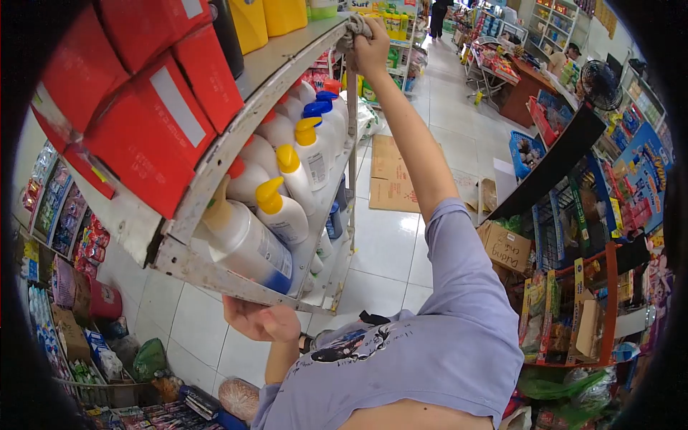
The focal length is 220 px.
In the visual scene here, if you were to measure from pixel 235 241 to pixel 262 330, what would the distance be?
0.324 ft

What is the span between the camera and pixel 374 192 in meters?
1.572

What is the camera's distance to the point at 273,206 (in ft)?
0.889

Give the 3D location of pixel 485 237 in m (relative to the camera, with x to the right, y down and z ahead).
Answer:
(0.781, 0.111, 1.067)

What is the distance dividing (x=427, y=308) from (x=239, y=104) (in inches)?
11.66

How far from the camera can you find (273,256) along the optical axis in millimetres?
277

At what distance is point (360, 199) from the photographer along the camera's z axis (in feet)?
5.201

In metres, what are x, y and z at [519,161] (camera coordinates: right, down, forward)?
(0.903, -0.296, 0.857)

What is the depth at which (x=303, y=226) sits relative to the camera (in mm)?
362

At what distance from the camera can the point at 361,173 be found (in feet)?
5.441

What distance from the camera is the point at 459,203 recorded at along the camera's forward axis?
246 millimetres

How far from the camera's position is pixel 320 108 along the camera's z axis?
0.330 meters

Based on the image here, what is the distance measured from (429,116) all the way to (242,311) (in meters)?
2.285

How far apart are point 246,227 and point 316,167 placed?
0.669ft

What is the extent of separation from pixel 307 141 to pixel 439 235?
9.40 inches

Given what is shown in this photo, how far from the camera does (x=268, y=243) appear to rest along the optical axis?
0.852 ft

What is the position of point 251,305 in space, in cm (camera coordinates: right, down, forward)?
(-10.7, 9.8, 21.6)
